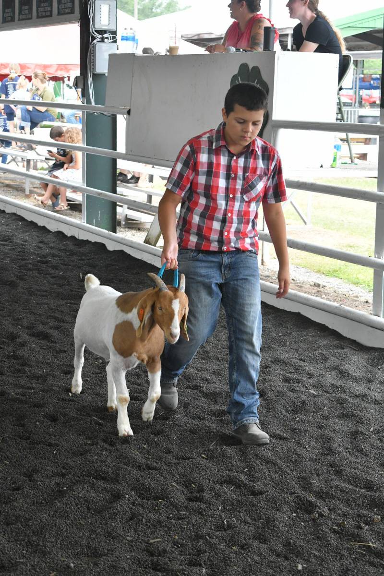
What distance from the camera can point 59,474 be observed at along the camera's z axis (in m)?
2.85

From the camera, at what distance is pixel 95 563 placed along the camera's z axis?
226 cm

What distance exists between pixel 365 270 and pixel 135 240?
2791 millimetres

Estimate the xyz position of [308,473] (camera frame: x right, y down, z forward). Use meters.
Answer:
(0.51, 0.80, 2.96)

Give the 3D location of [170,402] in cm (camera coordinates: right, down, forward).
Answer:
(-11, 58, 346)

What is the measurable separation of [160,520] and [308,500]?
61 centimetres

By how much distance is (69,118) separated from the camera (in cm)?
1316

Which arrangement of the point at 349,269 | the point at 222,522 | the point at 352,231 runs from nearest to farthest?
the point at 222,522, the point at 349,269, the point at 352,231

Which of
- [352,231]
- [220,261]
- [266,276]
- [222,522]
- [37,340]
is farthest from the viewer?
[352,231]

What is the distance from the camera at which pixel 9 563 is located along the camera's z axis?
2.24m

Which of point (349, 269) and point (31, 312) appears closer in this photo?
point (31, 312)

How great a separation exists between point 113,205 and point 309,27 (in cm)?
313

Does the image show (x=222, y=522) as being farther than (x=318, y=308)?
No

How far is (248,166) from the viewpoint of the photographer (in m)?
3.04

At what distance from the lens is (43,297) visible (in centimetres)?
553

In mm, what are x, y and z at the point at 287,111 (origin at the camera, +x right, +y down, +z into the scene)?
(744, -1381, 5320)

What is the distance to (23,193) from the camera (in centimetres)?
1202

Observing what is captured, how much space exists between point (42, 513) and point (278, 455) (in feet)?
3.63

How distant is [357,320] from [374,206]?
29.5ft

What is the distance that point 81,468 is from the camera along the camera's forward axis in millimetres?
2896

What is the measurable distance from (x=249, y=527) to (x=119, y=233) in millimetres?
6875

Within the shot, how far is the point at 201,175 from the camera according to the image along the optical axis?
3.02 metres

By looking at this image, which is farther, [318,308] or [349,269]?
[349,269]
